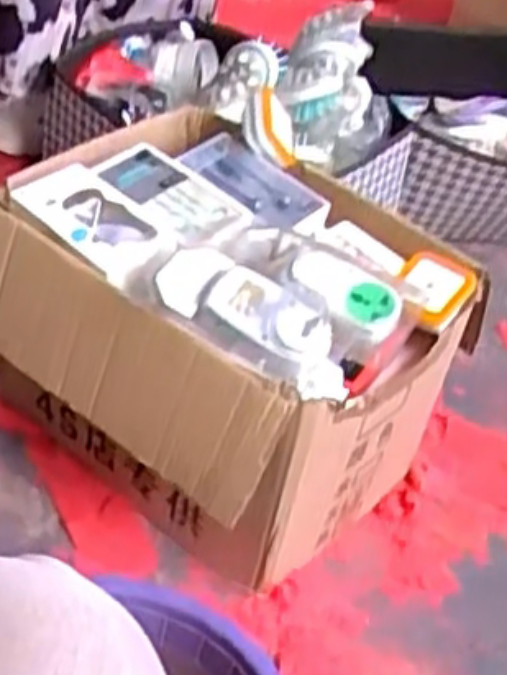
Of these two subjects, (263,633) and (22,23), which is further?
(22,23)

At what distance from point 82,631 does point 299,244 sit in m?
0.61

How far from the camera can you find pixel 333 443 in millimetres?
874

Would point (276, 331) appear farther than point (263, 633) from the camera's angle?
No

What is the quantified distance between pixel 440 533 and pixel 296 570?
0.17 m

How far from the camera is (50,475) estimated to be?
1.09 m

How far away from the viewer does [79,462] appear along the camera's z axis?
3.553 ft

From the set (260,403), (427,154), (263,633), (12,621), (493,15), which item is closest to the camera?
(12,621)

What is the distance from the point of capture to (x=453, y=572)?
105.8 cm

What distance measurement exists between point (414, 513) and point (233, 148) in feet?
1.38

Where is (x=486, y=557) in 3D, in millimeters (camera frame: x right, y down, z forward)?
(240, 228, 1072)

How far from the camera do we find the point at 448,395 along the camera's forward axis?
4.172 ft

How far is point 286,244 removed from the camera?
0.95 metres

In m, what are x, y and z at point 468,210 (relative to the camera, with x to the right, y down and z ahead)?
(0.292, -0.170, 1.477)

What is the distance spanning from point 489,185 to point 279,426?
28.81 inches

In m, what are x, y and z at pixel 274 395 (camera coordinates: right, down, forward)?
(0.016, 0.046, 0.809)

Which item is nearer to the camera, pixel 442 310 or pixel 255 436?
pixel 255 436

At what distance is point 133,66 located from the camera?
1.53 m

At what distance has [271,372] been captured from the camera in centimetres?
83.0

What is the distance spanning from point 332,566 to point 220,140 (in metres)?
0.43

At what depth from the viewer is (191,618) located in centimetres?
81.7

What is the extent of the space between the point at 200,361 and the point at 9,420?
38.1 centimetres

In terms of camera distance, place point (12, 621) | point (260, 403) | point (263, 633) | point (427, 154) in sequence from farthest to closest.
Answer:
point (427, 154)
point (263, 633)
point (260, 403)
point (12, 621)
